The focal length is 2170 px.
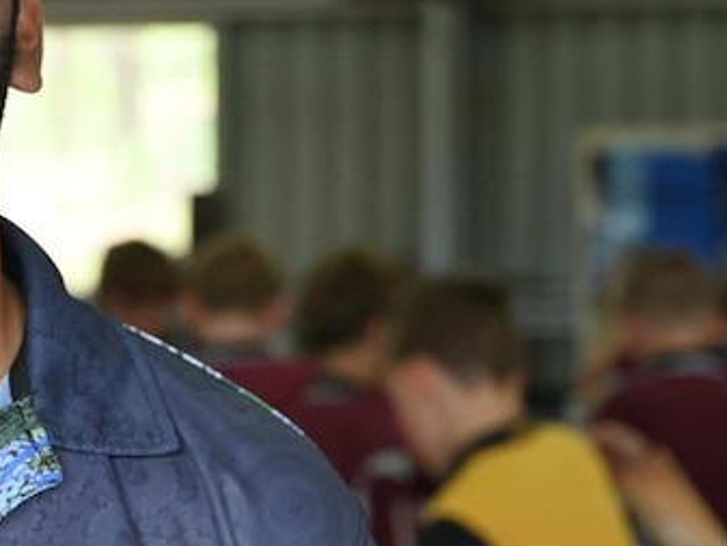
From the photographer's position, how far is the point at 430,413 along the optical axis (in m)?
3.12

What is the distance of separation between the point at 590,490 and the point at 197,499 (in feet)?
5.40

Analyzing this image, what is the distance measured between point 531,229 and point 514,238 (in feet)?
0.33

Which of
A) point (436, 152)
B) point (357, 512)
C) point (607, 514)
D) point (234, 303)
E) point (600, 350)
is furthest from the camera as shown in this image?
point (436, 152)

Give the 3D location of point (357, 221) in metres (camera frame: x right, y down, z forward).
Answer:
(-0.03, -0.27, 11.36)

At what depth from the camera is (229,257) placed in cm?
491

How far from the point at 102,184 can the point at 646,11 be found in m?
3.06

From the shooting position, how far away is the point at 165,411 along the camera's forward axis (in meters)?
1.44

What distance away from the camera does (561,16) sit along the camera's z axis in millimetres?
11158

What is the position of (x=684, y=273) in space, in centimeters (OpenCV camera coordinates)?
(70, 0, 483)

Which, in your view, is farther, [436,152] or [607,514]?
[436,152]

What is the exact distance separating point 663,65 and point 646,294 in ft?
21.4

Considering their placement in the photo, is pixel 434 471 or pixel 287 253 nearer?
pixel 434 471

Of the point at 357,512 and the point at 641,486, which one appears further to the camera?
the point at 641,486

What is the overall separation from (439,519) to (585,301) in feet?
27.2

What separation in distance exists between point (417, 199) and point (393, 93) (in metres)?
0.56

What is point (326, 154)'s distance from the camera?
1137cm

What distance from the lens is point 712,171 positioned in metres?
10.9

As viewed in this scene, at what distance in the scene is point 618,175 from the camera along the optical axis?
11014mm

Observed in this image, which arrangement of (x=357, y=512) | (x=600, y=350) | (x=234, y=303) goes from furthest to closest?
(x=600, y=350), (x=234, y=303), (x=357, y=512)

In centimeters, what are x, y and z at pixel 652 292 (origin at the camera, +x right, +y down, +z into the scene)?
(62, 4, 477)

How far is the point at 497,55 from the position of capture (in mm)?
11181

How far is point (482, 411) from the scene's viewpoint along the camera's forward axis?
3099mm
